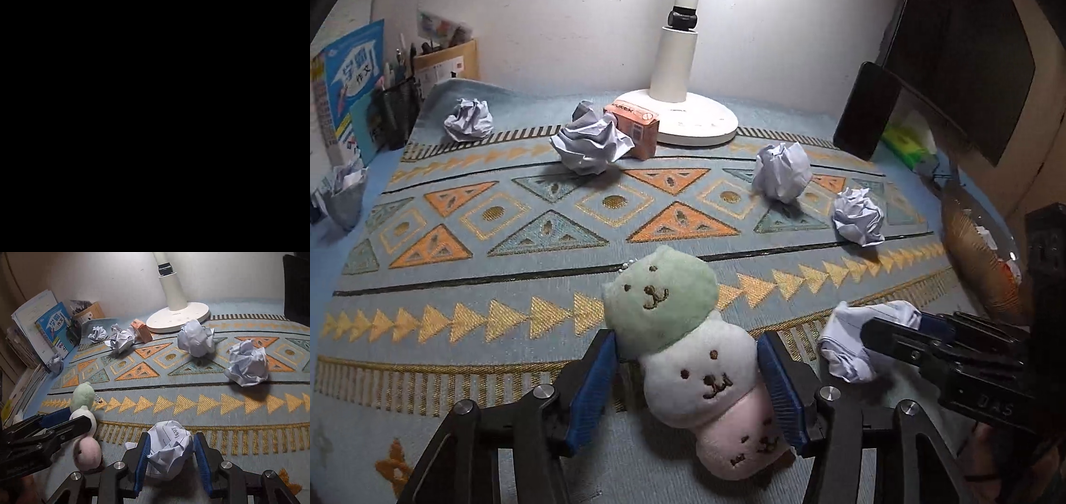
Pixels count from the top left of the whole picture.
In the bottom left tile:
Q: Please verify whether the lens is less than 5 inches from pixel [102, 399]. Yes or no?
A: No
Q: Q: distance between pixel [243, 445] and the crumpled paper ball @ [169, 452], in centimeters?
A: 7.4 centimeters or so.
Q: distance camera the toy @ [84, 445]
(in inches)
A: It's roughly 5.3 inches from the lens.
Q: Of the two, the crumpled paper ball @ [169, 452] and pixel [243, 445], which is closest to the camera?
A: the crumpled paper ball @ [169, 452]
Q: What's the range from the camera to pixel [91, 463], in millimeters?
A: Looks like 131 millimeters.
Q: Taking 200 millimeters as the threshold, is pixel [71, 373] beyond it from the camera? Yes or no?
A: Yes
